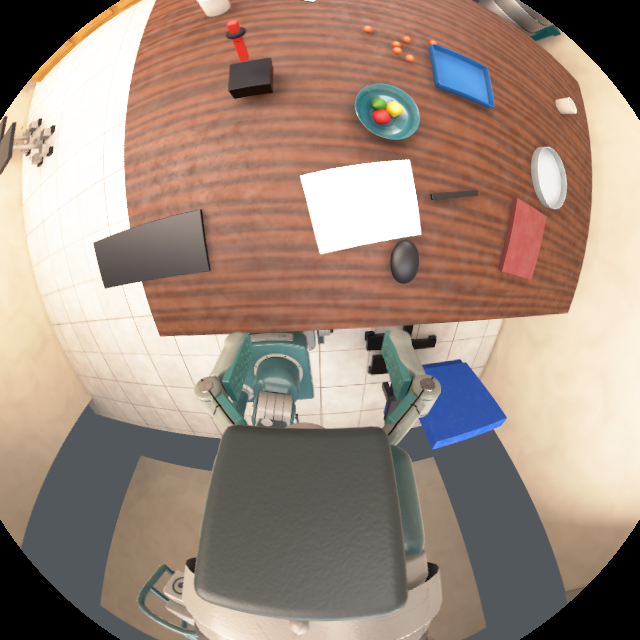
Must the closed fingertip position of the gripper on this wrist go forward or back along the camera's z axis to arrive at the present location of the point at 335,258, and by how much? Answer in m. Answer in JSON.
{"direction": "forward", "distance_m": 0.487}

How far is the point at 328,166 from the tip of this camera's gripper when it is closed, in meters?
0.54

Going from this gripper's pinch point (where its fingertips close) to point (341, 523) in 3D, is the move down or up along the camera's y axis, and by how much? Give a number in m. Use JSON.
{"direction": "down", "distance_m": 0.018}

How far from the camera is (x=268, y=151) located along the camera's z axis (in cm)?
45.3

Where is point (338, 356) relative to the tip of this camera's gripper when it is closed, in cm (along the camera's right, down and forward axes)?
(14.8, 27.8, 166.5)

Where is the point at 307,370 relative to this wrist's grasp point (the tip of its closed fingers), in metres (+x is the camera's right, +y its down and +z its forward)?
(-0.040, 0.157, 0.627)

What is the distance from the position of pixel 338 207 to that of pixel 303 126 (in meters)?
0.24

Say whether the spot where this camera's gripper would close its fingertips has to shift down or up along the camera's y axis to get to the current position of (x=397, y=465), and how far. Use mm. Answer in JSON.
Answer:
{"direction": "down", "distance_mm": 26}

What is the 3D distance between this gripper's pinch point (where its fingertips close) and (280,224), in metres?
0.52

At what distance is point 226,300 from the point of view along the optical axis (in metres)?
0.65

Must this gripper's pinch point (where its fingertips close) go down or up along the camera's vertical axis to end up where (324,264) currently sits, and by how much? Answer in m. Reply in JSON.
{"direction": "up", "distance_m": 0.164}

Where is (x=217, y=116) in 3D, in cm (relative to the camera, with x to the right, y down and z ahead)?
(-27.0, -53.5, 38.2)

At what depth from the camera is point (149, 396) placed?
196.2 cm

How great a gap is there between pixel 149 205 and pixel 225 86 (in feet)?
1.33

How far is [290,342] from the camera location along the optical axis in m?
0.70

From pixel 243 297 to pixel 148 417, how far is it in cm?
283.6

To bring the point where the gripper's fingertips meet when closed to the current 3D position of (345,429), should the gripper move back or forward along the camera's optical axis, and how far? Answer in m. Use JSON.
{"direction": "back", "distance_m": 0.082}

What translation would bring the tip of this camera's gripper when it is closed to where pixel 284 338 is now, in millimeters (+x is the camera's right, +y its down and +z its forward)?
(-111, 47, 592)

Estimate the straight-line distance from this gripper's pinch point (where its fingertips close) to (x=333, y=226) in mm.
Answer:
511

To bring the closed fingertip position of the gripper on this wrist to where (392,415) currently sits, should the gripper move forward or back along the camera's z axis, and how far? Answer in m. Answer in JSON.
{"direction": "back", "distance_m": 0.046}
